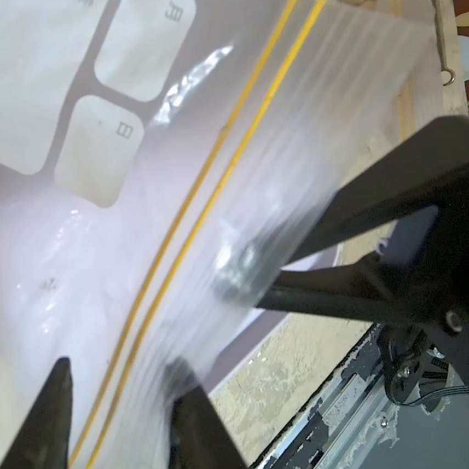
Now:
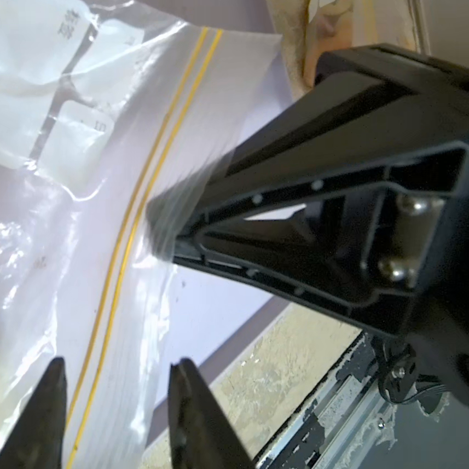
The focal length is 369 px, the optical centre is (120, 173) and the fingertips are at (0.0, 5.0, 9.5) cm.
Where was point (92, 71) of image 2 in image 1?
[120, 57]
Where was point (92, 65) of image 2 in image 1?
[120, 50]
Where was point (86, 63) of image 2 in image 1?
[112, 46]
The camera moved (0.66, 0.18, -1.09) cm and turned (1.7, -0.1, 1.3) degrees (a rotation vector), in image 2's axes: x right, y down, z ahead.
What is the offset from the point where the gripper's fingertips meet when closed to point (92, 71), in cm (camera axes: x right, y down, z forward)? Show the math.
Match in image 1: (120, 57)
Lens distortion: small
Corrected for the turn = (120, 57) rotated by (-1.7, 0.1, -1.3) degrees = (118, 69)
Shift in x = 118 - 92 = 26 px
Pixels from centre = 118 - 120 = -2 px
Depth = (focal length · move right - pixels from centre · move ahead) / shift = (369 · 0.66 - (-2) · (-1.09)) / 26 = (243.54 - 2.18) / 26 = 241.36 / 26 = 9.3 cm
Right of the camera ≈ -0.7 cm
Down from the camera ≈ -2.4 cm
Offset = (right, down, depth) - fingertips = (-0.7, -2.4, 9.3) - (0.0, 5.0, 9.5) = (-0.7, -7.4, -0.2) cm
Between the fingers? no
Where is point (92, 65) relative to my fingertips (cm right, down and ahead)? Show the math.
Match in image 1: (120, 50)
Lens distortion: small
Corrected for the turn = (120, 50) rotated by (-1.7, 0.1, -1.3) degrees = (118, 62)
Shift in x = 118 - 92 = 26 px
Pixels from centre = 118 - 120 = -2 px
Depth = (focal length · move right - pixels from centre · move ahead) / shift = (369 · 0.66 - (-2) · (-1.09)) / 26 = (243.54 - 2.18) / 26 = 241.36 / 26 = 9.3 cm
Right of the camera ≈ -0.7 cm
Down from the camera ≈ -2.5 cm
Offset = (right, down, depth) - fingertips = (-0.7, -2.5, 9.3) - (0.0, 5.0, 9.5) = (-0.7, -7.5, -0.2) cm
Between the fingers? no
